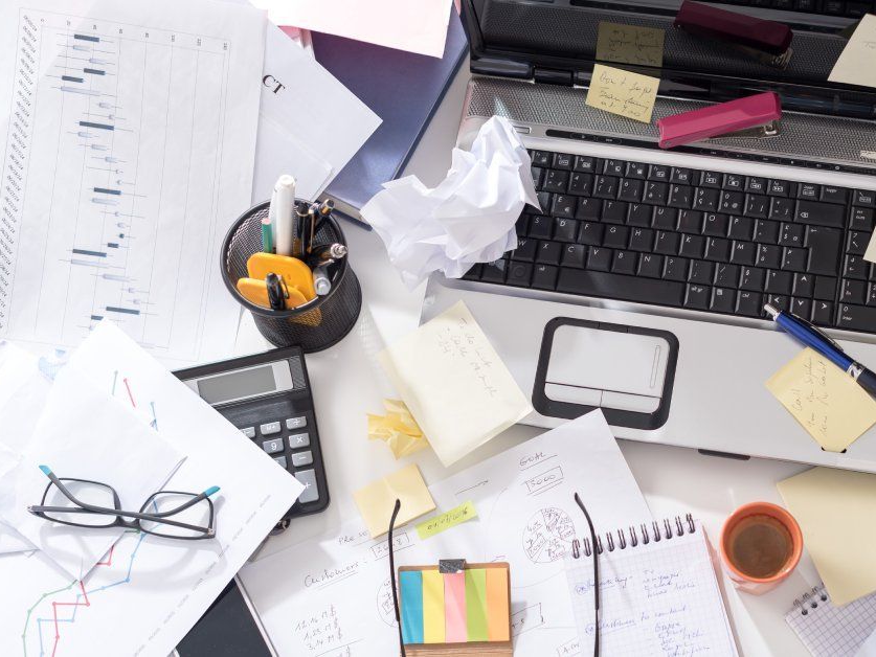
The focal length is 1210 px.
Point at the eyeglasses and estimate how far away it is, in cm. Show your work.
Position in the image: (109, 511)
Edge pixels: (28, 507), (211, 520)
Span in pixels = √((211 - 28)² + (520 - 507)²) = 183 px
Actual span ≈ 13.0 cm
Distance = focal length × actual span / span in pixels = 1210 × 13.0 / 183 = 86.0 cm
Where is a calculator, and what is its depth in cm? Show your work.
Position in the image: (270, 413)
Edge pixels: (230, 360), (329, 504)
Span in pixels = √((329 - 230)² + (504 - 360)²) = 175 px
Actual span ≈ 12.9 cm
Distance = focal length × actual span / span in pixels = 1210 × 12.9 / 175 = 89.2 cm
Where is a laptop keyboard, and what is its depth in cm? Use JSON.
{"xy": [713, 245], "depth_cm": 90.7}
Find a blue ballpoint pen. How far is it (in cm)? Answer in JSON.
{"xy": [844, 361], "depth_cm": 87.2}
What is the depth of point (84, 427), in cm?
86.7
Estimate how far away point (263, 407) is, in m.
0.894
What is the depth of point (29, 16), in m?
0.925
